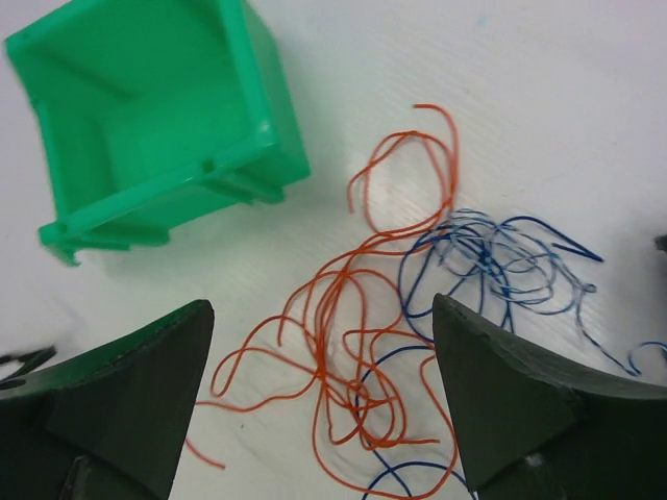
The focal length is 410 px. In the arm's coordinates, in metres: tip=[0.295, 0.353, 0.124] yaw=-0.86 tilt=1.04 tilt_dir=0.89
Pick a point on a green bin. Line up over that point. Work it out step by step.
Green bin: at (161, 101)
Going straight down, the gripper lands at: (375, 308)
Error right in the picture ≈ -0.144 m
Error up in the picture ≈ 0.145 m
Picture right, in the arm's axes = (cos(yaw), sin(yaw)) = (cos(-0.86), sin(-0.86)) = (0.652, -0.758)
Picture up, in the arm's axes = (-sin(yaw), cos(yaw)) = (0.758, 0.652)
Move = error right × picture right + error up × picture up = -0.144 × (0.652, -0.758) + 0.145 × (0.758, 0.652) = (0.016, 0.204) m
Target = tip + move = (0.295, 0.353) + (0.016, 0.204) = (0.311, 0.557) m
Distance to move = √(0.016² + 0.204²) = 0.205 m
Lined up already (within 0.02 m)? 0.205 ≥ 0.02, so no
